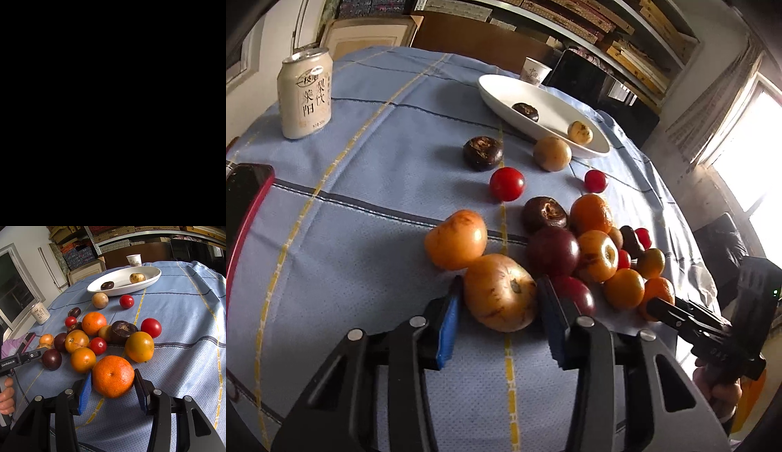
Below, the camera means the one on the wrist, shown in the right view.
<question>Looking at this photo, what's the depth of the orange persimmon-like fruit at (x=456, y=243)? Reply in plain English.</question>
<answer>Roughly 11.4 cm.</answer>
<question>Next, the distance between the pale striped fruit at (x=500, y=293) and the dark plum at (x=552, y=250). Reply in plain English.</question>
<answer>approx 5.5 cm</answer>
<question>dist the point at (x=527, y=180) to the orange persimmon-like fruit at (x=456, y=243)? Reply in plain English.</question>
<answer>13.4 cm</answer>
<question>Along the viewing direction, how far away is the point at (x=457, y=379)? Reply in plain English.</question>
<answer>It's 9.3 cm away.</answer>
